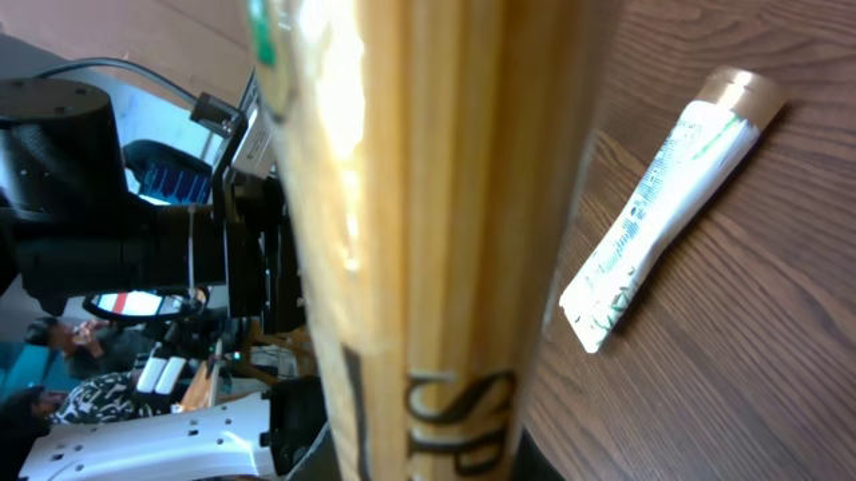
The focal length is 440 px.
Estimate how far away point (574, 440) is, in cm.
33.7
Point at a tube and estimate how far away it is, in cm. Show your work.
Pixel: (738, 102)
Opposite edges: (570, 323), (757, 76)
Apparent size = √((757 − 570)² + (323 − 76)²) = 310 px
Actual size ≈ 20.7 cm
Distance = focal length × actual size ÷ apparent size = 440 × 20.7 ÷ 310 = 29.4 cm
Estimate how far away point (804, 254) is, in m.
0.254
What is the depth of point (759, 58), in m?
0.312
